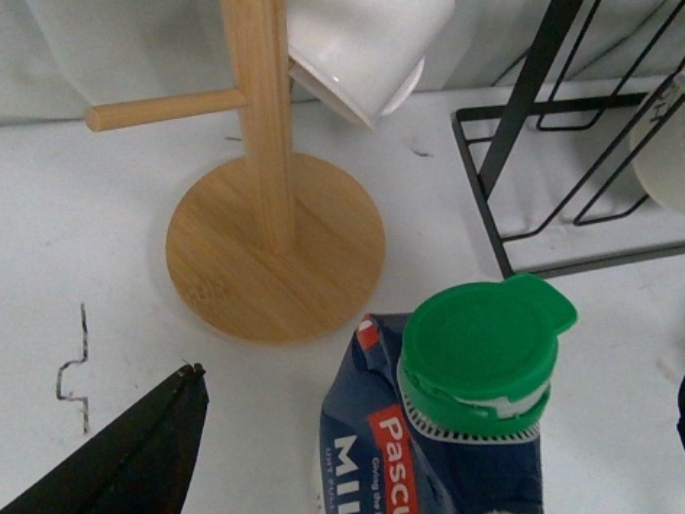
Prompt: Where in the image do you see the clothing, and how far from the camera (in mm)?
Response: No clothing in view, so I can't say.

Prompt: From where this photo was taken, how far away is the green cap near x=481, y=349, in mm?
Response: 110mm.

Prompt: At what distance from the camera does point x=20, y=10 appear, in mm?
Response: 280mm.

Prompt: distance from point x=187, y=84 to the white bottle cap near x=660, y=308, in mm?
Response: I don't see any white bottle cap in this image.

